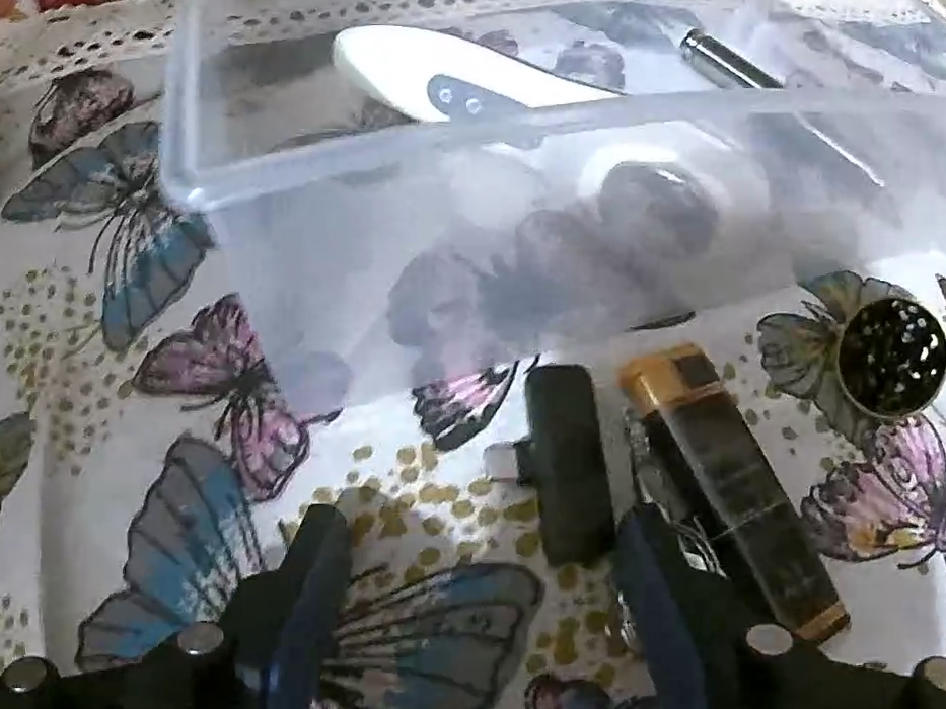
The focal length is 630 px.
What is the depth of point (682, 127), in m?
0.099
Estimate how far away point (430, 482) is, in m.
0.133
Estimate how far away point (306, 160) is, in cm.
7.9
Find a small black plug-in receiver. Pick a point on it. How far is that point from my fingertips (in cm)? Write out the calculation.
Where the fingertips would meet: at (483, 525), depth ≈ 13.1 cm
Small black plug-in receiver: at (559, 459), depth ≈ 13.1 cm
Ahead = object depth − fingertip depth = 13.1 − 13.1 = 0.0 cm
Right of the fingertips ≈ 1.6 cm
Down from the fingertips ≈ -1.4 cm
Straight-line distance = √(ahead² + right² + down²) = √(0.0² + 1.6² + (-1.4)²) = 2.1 cm
